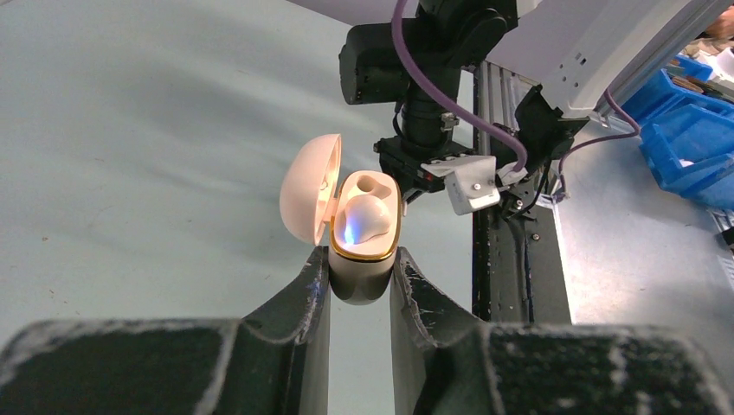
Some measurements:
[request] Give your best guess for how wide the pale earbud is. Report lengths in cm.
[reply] Roughly 1.4 cm.
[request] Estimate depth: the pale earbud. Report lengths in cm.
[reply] I'd estimate 11.3 cm.
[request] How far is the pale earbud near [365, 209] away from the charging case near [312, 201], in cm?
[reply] Estimated: 1.7 cm.
